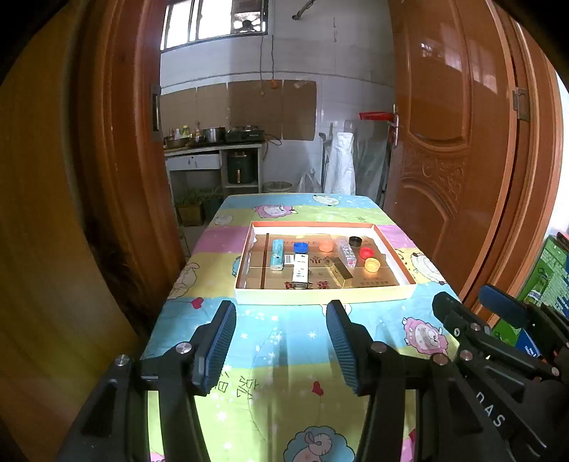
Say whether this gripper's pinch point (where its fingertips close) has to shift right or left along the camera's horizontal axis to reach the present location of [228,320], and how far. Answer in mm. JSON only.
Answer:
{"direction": "left", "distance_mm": 27}

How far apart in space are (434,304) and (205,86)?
246.4cm

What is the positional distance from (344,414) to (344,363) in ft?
0.553

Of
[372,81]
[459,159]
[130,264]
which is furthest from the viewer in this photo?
[372,81]

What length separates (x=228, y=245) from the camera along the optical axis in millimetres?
470

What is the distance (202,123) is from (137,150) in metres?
2.110

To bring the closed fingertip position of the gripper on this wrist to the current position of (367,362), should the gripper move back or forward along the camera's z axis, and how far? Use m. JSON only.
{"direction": "back", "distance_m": 0.060}

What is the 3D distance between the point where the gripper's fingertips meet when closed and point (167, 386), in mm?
85

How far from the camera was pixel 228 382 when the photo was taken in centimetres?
21.4

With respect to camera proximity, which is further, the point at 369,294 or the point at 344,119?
the point at 344,119

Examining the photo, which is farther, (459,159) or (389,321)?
(459,159)

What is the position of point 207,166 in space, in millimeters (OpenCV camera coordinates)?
(-621, -680, 1655)

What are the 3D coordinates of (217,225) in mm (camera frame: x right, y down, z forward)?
(-171, -60, 554)

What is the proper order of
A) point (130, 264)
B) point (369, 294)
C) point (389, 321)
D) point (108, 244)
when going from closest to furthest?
point (108, 244) → point (130, 264) → point (389, 321) → point (369, 294)

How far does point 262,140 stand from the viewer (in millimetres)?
1616

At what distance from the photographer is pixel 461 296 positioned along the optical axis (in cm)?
54.9

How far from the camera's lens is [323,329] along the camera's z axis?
286 mm

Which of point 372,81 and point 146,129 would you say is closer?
point 146,129

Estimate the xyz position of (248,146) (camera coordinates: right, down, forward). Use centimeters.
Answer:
(-26.0, -79.3, 155.5)

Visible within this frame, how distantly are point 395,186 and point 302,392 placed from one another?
3.880 feet

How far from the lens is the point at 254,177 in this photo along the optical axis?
181.6 centimetres

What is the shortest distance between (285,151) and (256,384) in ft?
7.040

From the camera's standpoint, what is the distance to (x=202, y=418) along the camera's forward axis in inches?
6.75

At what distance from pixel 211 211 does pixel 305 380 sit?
6.272 ft

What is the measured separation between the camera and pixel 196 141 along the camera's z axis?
157.8 centimetres

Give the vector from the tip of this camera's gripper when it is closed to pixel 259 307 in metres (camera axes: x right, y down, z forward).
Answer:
(-0.034, 0.055, 0.190)

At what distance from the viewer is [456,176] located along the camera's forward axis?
1.799ft
